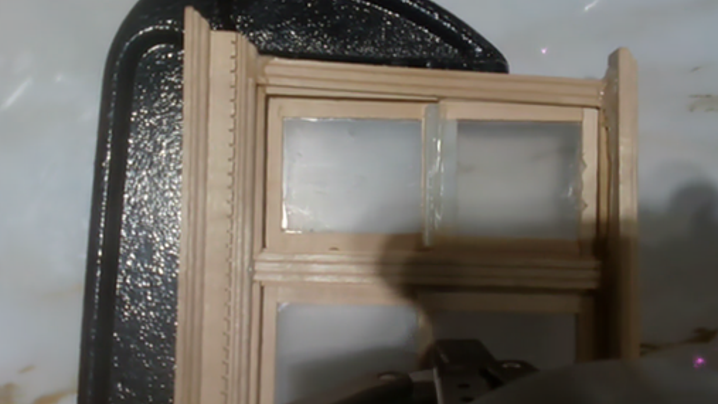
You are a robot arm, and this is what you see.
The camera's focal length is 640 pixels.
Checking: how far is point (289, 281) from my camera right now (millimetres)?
about 210 millimetres
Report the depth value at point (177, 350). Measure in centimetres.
about 19.3 centimetres
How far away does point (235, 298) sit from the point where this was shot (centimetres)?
about 20.2 centimetres
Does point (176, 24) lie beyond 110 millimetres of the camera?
yes
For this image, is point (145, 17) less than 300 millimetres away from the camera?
yes
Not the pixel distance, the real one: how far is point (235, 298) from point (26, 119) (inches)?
about 4.0 inches
